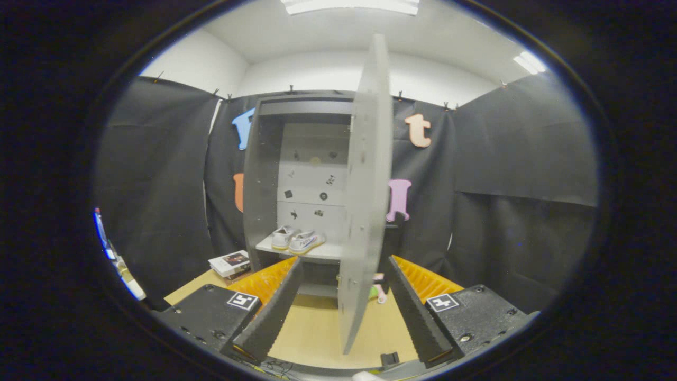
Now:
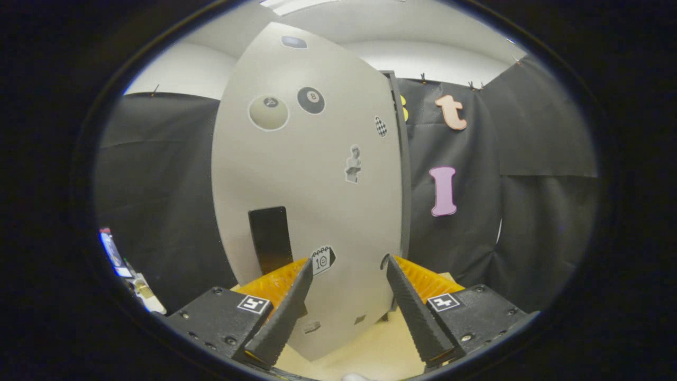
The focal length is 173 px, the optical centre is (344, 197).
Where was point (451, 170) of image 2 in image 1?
[408, 183]
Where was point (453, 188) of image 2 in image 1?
[408, 199]
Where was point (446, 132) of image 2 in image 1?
[408, 148]
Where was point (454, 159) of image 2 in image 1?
[412, 173]
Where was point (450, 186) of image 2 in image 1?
[405, 196]
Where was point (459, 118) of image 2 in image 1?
[425, 137]
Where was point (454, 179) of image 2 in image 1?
[410, 191]
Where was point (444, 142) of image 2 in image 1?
[405, 157]
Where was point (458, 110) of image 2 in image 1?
[425, 129]
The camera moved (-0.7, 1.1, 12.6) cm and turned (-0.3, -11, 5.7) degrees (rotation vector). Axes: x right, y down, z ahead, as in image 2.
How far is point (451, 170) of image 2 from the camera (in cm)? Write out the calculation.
Match in image 1: (408, 183)
Lens distortion: too large to triangulate
Estimated depth ≈ 79.9 cm
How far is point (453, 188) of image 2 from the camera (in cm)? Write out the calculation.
Match in image 1: (408, 199)
Lens distortion: too large to triangulate
Estimated depth ≈ 80.6 cm
